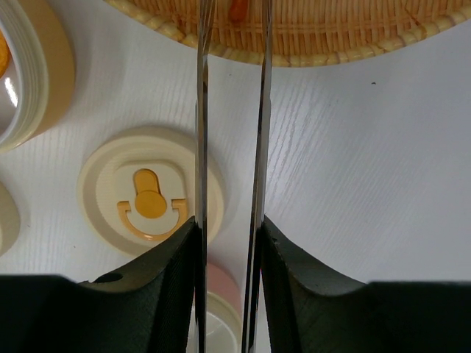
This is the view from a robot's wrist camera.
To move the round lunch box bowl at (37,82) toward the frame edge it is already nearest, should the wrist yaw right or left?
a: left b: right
b
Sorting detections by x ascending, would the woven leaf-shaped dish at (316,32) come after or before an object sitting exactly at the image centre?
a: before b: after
b
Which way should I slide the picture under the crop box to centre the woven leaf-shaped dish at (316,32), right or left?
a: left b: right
a
